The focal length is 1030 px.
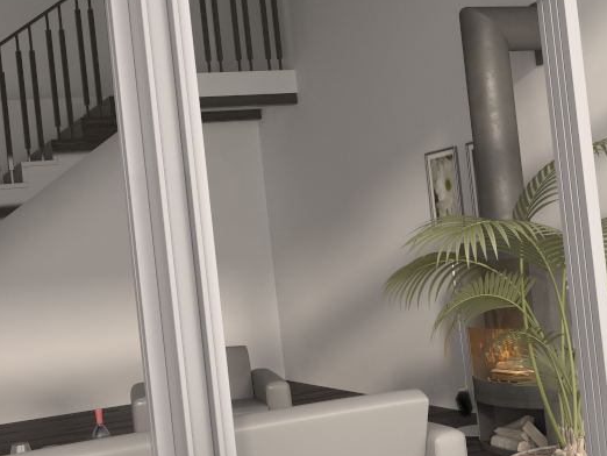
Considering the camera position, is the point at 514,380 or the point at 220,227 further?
the point at 220,227

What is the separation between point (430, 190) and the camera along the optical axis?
25.5ft

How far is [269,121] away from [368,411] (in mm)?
6722

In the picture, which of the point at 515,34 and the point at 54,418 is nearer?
the point at 515,34

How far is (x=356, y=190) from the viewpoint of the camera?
8850 mm

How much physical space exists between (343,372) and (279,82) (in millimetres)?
2756

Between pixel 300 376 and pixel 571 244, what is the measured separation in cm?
657

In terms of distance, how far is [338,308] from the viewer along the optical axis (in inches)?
368

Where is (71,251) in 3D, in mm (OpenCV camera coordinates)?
(-2216, 228, 9725)

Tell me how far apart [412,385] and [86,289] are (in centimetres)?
336

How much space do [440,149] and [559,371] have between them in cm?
300

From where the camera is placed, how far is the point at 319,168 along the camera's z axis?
9.45 m

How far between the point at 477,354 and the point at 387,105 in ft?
8.33

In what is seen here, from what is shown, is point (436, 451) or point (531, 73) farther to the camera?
point (531, 73)

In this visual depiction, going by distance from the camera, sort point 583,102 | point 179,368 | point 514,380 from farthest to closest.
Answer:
point 514,380, point 583,102, point 179,368

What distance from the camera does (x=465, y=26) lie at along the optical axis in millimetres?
6102

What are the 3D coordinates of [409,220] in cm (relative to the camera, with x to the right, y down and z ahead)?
(82, -6, 811)

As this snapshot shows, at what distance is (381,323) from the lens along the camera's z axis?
28.4ft

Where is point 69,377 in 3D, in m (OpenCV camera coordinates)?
(-2.22, 1.42, 9.63)

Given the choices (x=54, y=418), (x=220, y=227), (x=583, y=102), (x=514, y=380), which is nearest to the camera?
(x=583, y=102)

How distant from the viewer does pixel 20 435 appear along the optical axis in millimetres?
8532

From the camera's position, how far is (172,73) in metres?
3.16

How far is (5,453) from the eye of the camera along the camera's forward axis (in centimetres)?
772
